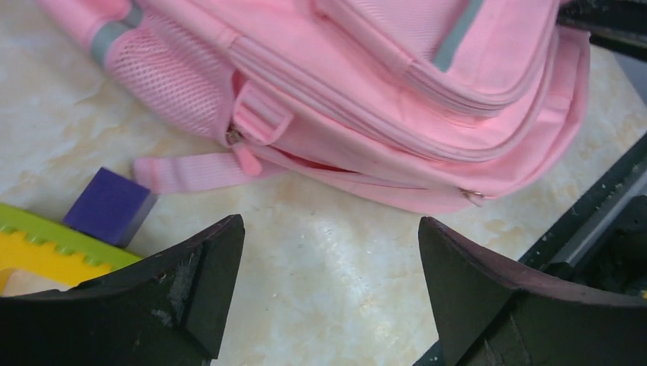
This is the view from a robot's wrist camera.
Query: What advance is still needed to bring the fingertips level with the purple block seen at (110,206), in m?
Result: 0.03
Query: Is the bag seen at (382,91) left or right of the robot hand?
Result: right
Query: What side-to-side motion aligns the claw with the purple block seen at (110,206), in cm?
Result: 13 to the left
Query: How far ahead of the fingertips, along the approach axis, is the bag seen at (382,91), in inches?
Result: 3
